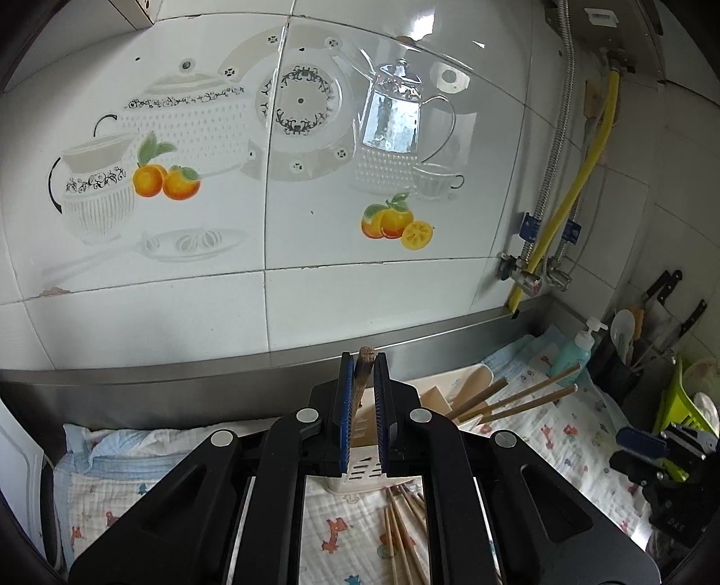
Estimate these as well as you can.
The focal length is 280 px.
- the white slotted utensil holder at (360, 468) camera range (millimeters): 232
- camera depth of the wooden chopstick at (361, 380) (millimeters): 123
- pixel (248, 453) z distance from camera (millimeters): 64
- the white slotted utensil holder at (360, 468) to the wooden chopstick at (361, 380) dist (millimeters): 171
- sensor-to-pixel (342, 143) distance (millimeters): 231
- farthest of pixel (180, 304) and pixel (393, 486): pixel (393, 486)
